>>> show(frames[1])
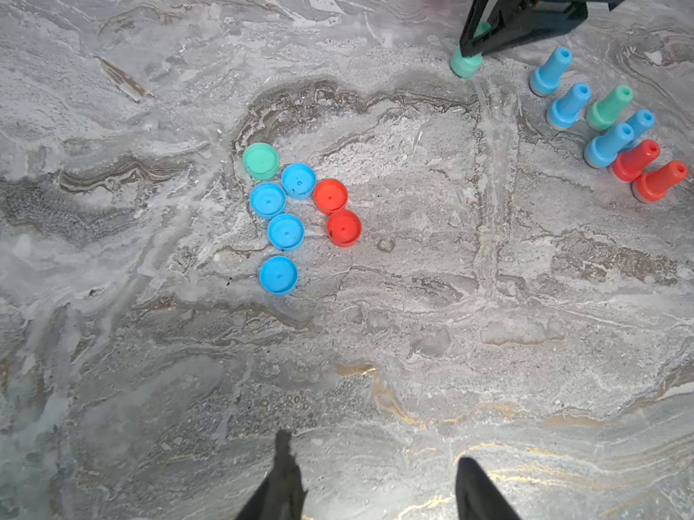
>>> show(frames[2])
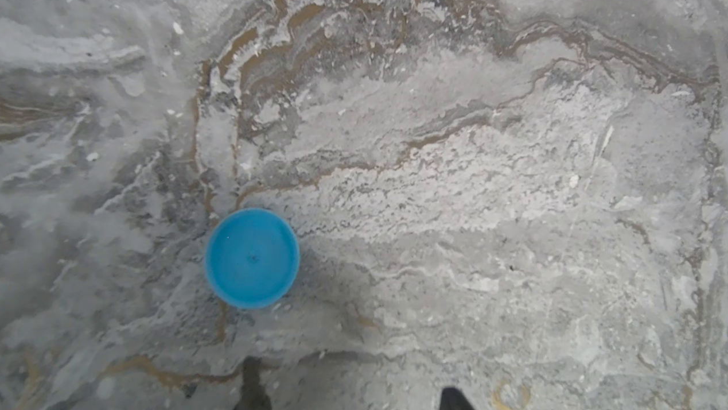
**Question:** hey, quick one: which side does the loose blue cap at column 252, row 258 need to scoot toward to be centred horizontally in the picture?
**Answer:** right

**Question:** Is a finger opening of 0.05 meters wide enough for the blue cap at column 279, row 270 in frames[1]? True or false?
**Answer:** True.

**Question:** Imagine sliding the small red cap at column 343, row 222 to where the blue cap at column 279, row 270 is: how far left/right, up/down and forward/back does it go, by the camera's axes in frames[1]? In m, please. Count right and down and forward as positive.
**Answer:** -0.044, 0.035, -0.015

